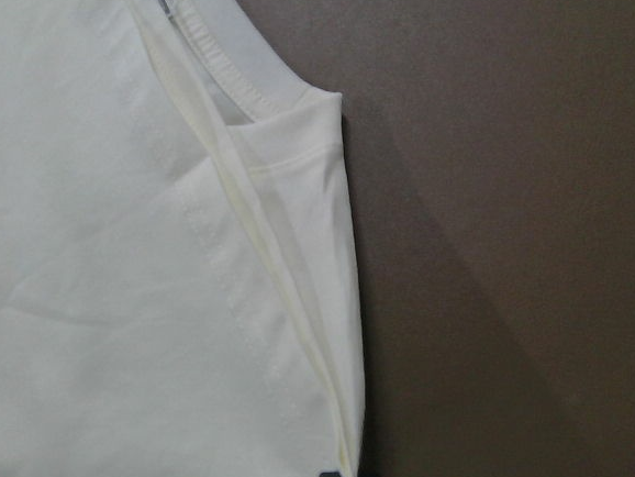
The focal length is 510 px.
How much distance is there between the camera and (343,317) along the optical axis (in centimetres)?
19.0

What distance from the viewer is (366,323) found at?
0.660 ft

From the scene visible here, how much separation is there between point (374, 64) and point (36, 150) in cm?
15.7

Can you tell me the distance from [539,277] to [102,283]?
6.98 inches

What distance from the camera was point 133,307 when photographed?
212 mm

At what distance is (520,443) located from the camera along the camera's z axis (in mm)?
188

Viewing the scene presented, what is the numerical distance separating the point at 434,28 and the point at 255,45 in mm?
77

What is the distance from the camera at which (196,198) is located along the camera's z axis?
0.702 feet

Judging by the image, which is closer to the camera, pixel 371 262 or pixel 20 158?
pixel 371 262

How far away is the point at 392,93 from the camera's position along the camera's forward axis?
21.1cm

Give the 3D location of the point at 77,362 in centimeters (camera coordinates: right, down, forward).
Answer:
(-10.1, 5.2, 21.3)

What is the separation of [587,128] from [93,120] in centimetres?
20.8

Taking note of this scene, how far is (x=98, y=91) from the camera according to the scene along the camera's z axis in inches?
8.95

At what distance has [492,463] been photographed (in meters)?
0.189

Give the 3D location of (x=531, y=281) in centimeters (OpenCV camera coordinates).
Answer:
(8.1, 1.6, 19.4)

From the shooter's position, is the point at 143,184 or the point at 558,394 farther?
the point at 143,184

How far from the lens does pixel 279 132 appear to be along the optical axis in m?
0.213

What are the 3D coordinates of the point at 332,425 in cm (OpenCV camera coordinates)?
(0.5, 6.8, 18.7)

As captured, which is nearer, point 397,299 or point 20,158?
point 397,299

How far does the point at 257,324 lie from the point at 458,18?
0.496 feet

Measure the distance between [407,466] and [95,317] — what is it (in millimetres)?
140
